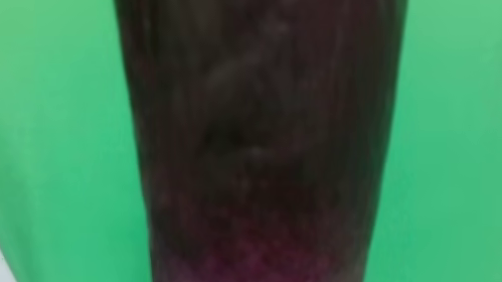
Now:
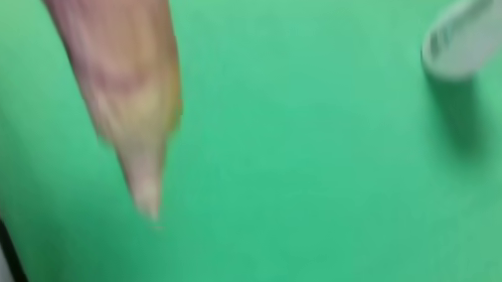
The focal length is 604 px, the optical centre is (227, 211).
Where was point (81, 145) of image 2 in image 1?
[43, 69]
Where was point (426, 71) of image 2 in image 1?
out of view
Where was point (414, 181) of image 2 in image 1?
[492, 115]
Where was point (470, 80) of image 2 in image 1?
out of view
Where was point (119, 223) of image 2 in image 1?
[101, 175]
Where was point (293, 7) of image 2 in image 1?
out of view
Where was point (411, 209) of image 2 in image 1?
[483, 153]
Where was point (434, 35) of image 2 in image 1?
out of view
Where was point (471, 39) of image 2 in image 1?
out of view
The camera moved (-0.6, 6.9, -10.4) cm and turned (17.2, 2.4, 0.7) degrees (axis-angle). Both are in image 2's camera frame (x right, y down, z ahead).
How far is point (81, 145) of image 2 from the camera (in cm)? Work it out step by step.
Same point in image 1: (43, 69)
Lens distortion: small
Corrected for the turn = (43, 69) rotated by (-17.2, -2.4, -0.7) degrees = (19, 255)
Disparity in y = 255 − 145 = 110 px
Pixels from centre = 255 − 211 = 44 px
Depth = (focal length × move down − pixels from centre × move ahead) / disparity = (604 × 6.9 − 44 × (-10.4)) / 110 = (4167.6 − (-457.6)) / 110 = 4625.2 / 110 = 42.0 cm
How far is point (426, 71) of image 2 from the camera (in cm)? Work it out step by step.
Same point in image 1: out of view, so can't triangulate
Depth by eye ≈ 45.1 cm
